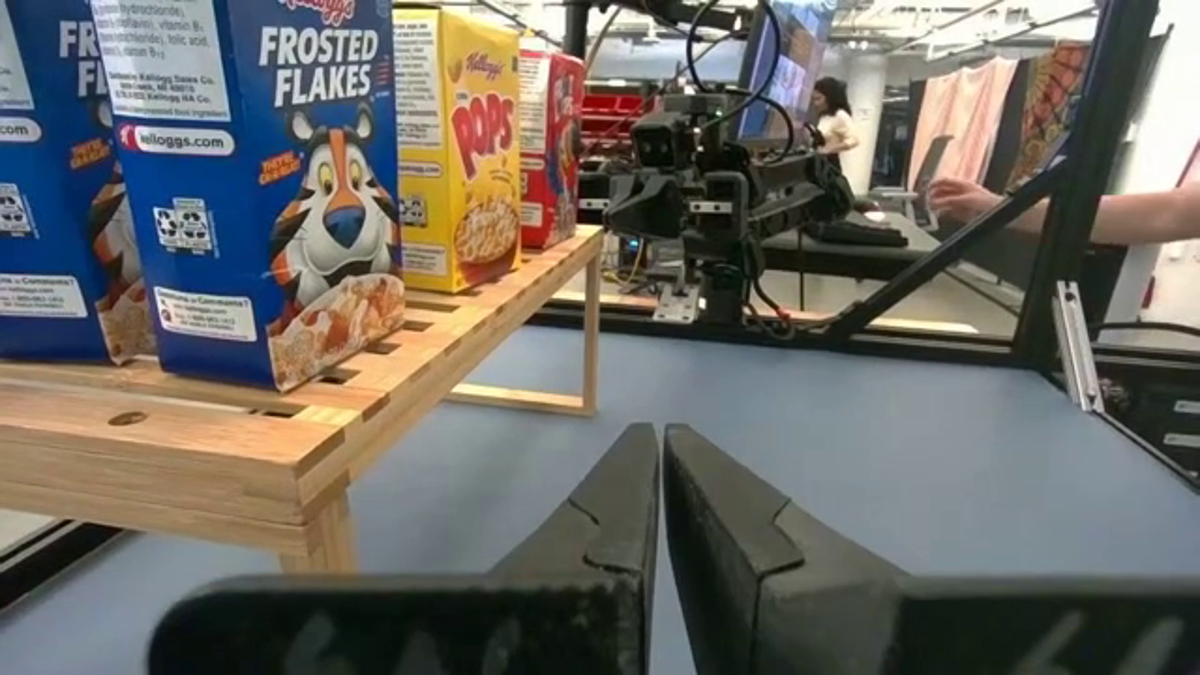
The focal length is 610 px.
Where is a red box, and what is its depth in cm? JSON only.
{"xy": [552, 72], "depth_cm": 36.0}
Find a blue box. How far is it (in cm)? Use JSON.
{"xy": [72, 293], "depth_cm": 17.5}
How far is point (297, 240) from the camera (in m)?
0.169
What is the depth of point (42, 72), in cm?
15.9
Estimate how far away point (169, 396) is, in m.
0.170
